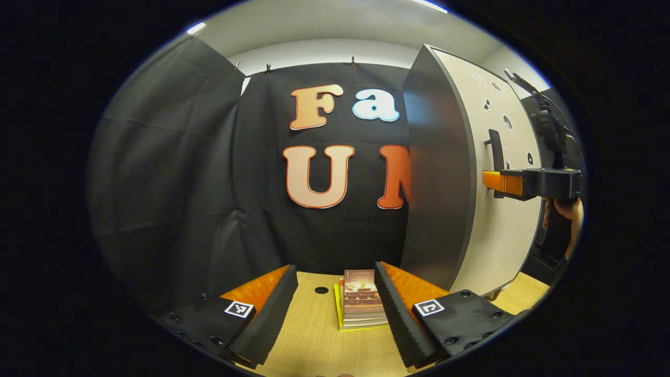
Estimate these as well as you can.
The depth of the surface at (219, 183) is six hundred twenty-three millimetres.
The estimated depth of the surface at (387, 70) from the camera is six hundred seventy-six millimetres.
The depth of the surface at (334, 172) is six hundred ninety-seven millimetres.
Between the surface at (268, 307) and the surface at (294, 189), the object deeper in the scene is the surface at (294, 189).
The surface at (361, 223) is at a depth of six hundred ninety-two millimetres.
